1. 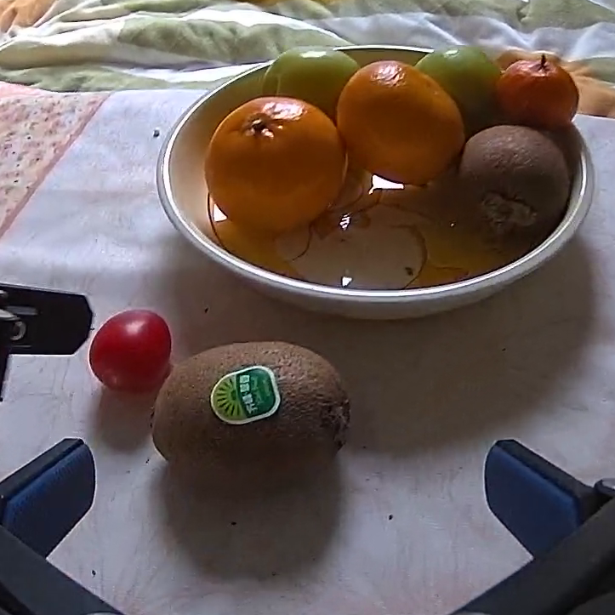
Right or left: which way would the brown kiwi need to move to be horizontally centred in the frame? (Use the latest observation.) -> Left
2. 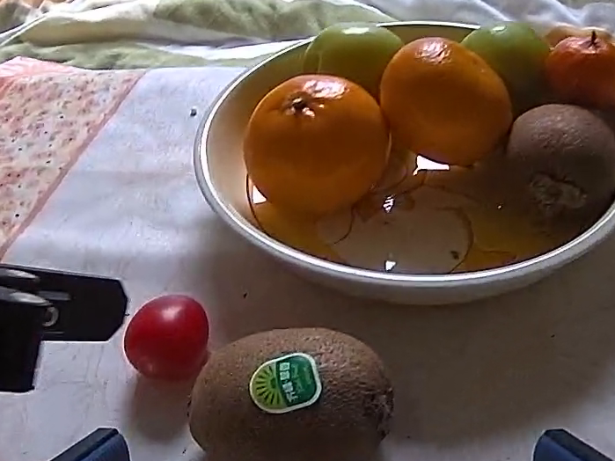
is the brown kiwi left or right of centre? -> Right
